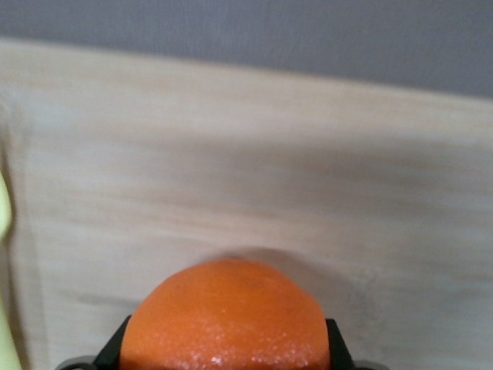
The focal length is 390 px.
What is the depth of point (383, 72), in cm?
15.7
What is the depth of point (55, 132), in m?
0.160
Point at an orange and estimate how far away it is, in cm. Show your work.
Location: (224, 351)
Endpoints: (122, 348), (328, 348)
Apparent size = 328 − 122 = 206 px
Actual size ≈ 6.4 cm
Distance = focal length × actual size ÷ apparent size = 390 × 6.4 ÷ 206 = 12.1 cm
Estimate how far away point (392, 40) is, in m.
0.155
